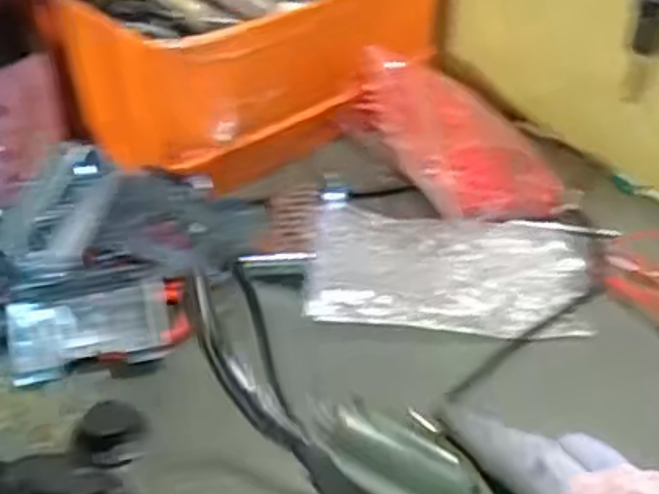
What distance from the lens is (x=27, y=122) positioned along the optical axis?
1.975 ft

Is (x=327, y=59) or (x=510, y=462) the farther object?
(x=327, y=59)

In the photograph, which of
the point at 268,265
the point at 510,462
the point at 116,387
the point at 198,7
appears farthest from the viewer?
the point at 198,7

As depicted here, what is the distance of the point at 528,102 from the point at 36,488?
0.449 m

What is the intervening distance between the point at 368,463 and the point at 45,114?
1.254ft

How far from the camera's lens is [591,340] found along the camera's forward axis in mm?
515

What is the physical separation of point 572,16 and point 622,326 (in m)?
0.232

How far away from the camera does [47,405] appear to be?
1.584 ft

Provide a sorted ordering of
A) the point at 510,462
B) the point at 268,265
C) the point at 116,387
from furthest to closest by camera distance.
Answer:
the point at 268,265, the point at 116,387, the point at 510,462

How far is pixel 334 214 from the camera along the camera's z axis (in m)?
0.589

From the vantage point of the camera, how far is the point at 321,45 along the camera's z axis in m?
0.612

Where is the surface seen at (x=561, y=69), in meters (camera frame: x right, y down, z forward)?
(0.171, -0.131, 0.648)

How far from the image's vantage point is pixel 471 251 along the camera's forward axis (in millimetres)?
560

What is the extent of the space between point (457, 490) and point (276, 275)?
231 millimetres

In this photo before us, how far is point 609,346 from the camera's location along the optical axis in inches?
20.17

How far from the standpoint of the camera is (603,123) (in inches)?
25.33

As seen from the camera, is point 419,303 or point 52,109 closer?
point 419,303

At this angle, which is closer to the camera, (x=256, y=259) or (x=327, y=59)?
(x=256, y=259)

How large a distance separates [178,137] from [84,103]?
0.263 feet

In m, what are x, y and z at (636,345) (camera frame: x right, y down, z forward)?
(0.179, 0.057, 0.511)

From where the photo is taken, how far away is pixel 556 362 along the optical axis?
510 mm

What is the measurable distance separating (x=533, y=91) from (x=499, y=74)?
1.19 inches

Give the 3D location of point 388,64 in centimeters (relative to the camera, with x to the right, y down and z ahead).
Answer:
(4.1, -12.7, 61.6)
